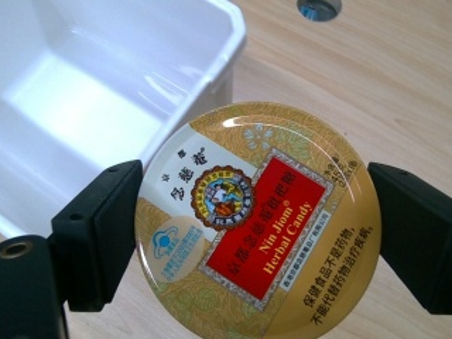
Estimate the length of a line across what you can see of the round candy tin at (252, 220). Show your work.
Real span ≈ 6.3 cm
Endpoints: (136, 220), (379, 220)
Apparent span = 379 - 136 = 243 px
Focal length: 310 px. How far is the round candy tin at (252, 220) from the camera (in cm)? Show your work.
Depth = focal length · real span / apparent span = 310 · 6.3 / 243 = 8.0 cm
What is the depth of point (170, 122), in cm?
16.4
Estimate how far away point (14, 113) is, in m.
0.313
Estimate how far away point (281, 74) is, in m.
0.316
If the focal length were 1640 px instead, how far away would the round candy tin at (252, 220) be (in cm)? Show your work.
Depth = focal length · real span / apparent span = 1640 · 6.3 / 243 = 42.5 cm
